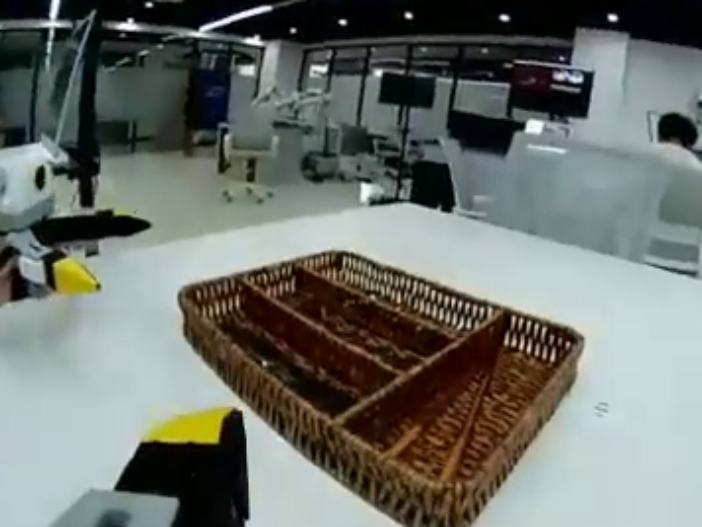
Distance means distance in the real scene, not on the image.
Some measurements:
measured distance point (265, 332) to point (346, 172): 504.0 centimeters
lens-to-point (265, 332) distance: 44.8 centimeters
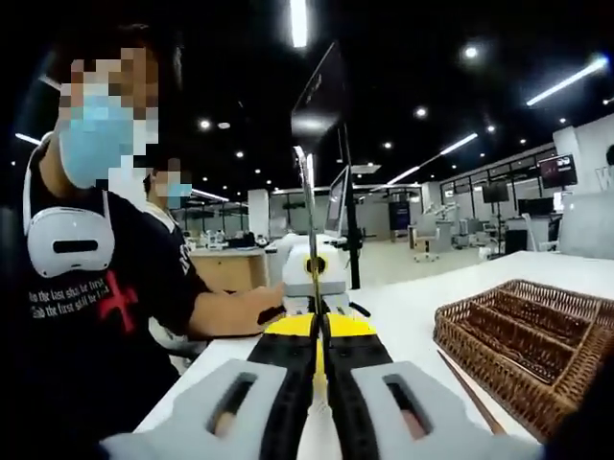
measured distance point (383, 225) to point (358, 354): 567.1 centimeters
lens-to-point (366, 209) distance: 544.1 centimeters
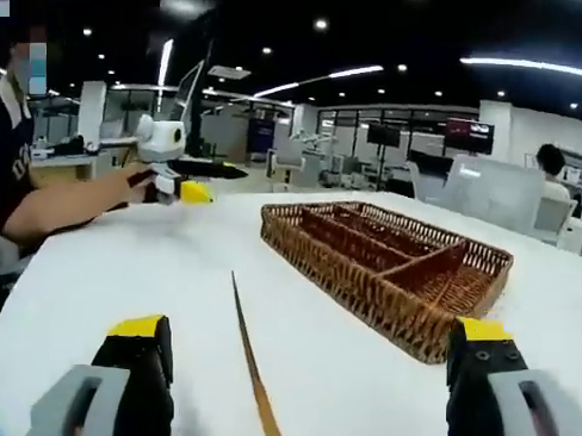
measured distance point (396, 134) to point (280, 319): 422.2 centimeters
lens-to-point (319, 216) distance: 41.8 centimeters
